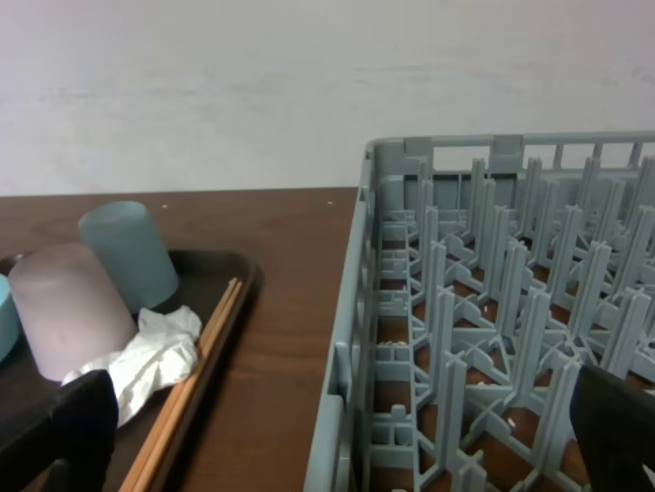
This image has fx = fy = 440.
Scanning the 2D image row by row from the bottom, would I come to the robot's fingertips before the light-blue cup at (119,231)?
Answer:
Yes.
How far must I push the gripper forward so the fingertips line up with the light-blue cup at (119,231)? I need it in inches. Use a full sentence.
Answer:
In the gripper's forward direction, the gap from the tips to the light-blue cup at (119,231) measures 10.4 in.
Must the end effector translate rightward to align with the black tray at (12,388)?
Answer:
No.
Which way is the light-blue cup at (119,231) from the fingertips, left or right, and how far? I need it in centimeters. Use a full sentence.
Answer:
The lateral move that lines the hand up with the light-blue cup at (119,231) is 19.1 cm to the left.
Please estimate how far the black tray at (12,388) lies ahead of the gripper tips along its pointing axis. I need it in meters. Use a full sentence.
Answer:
The forward offset of the black tray at (12,388) from the gripper's fingertips along the approach axis is 0.177 m.
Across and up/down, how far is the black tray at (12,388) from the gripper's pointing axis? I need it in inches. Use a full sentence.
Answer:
The alignment correction needed for the black tray at (12,388) in the gripper frame is 9.8 in to the left and 6.3 in down.
